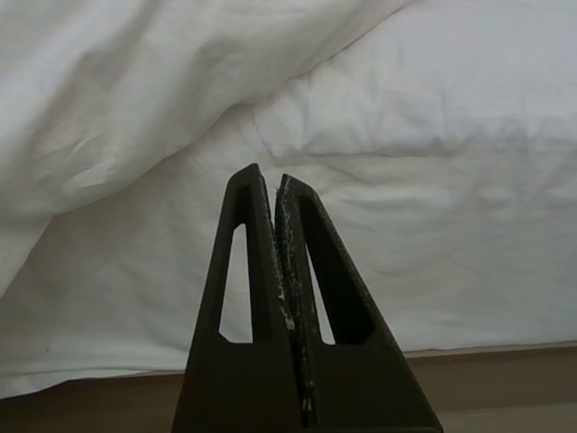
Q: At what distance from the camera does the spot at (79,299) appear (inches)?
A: It's 16.5 in away.
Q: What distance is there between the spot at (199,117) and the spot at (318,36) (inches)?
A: approx 3.7 in
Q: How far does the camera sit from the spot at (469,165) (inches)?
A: 15.2 in, roughly.
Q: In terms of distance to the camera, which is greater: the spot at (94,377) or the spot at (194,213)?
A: Looks like the spot at (94,377).
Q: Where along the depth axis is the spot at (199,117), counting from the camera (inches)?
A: Close to 12.0 in.
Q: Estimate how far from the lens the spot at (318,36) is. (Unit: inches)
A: 12.8 in, roughly.
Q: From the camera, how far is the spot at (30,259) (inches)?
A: Estimated at 15.1 in.
